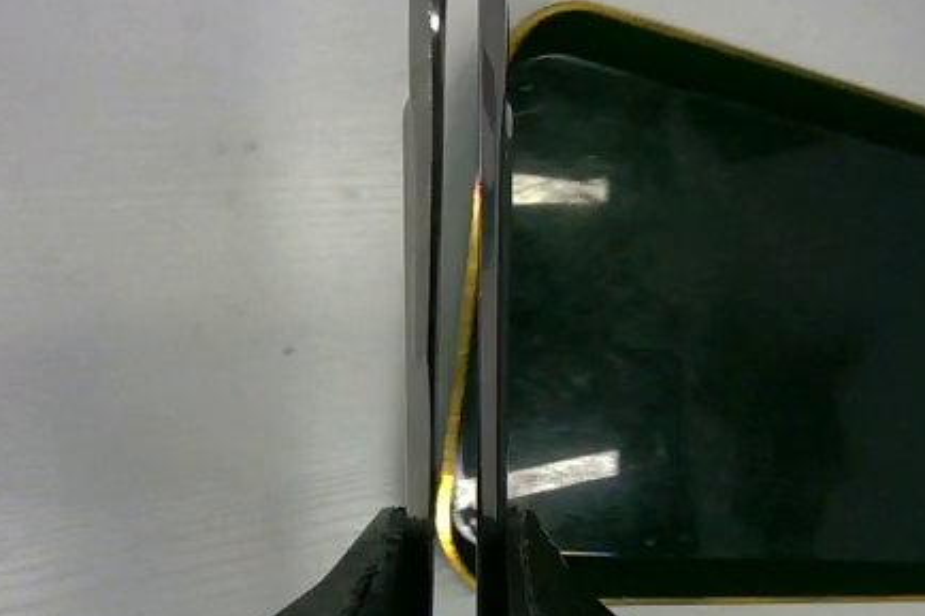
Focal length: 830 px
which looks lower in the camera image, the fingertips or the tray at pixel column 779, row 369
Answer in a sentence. The fingertips are lower in the camera image.
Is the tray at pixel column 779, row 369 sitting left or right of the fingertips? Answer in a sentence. With the gripper as reference, the tray at pixel column 779, row 369 sits to the right.
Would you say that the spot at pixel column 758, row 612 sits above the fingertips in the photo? No.
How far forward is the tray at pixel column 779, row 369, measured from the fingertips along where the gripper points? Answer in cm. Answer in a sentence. The approach-axis offset between the TCP and the tray at pixel column 779, row 369 is 12.6 cm.
